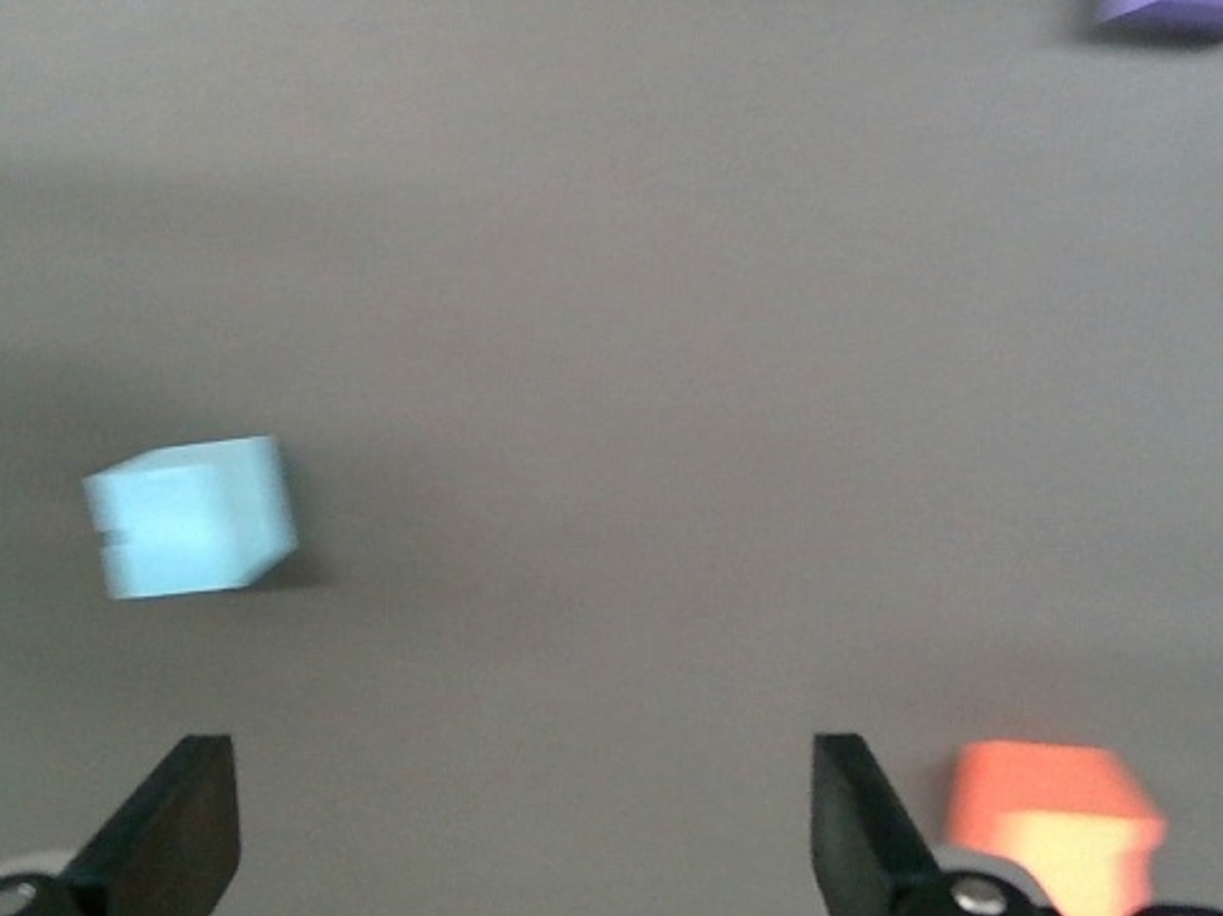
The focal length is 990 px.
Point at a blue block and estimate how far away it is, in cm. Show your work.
Pixel: (194, 518)
Endpoints: (105, 537), (287, 501)
Span in pixels = sqrt((287 - 105)^2 + (537 - 501)^2) = 186 px
Actual span: about 9.0 cm
Depth = focal length * actual span / span in pixels = 990 * 9.0 / 186 = 47.9 cm
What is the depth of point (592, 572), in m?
0.50
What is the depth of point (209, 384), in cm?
50.1
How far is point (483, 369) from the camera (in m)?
0.48
